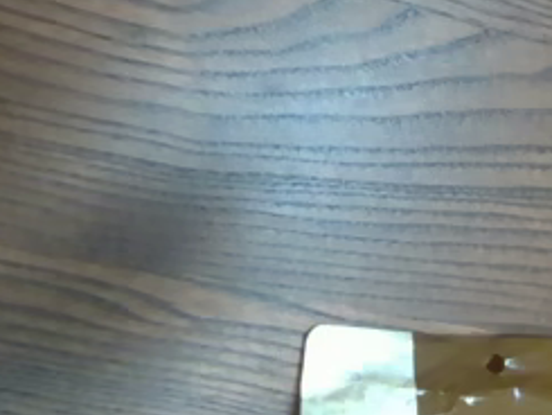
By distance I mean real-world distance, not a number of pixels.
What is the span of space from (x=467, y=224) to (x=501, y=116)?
4.6 cm

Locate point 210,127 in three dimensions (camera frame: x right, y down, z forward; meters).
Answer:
(-0.024, -0.030, 0.271)

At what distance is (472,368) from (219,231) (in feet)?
0.375

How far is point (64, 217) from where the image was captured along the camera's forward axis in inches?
10.38

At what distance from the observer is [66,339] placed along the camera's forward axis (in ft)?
0.880

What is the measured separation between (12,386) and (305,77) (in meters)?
0.155

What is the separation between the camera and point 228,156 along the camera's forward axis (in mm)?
274

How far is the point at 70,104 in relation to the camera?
260 millimetres

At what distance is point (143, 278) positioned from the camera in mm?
272

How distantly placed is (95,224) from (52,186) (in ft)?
0.067

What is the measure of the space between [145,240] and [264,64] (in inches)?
3.11

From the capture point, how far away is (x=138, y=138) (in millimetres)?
266

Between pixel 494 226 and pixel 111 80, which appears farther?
pixel 494 226

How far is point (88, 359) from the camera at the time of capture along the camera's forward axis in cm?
27.1

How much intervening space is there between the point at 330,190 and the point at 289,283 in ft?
0.127

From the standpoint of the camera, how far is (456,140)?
0.959 ft

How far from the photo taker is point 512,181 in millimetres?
299

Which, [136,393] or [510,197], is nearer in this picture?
[136,393]

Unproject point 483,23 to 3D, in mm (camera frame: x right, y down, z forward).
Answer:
(83, -74, 290)

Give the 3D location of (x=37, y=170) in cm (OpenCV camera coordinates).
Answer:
(-8.5, -1.3, 26.0)
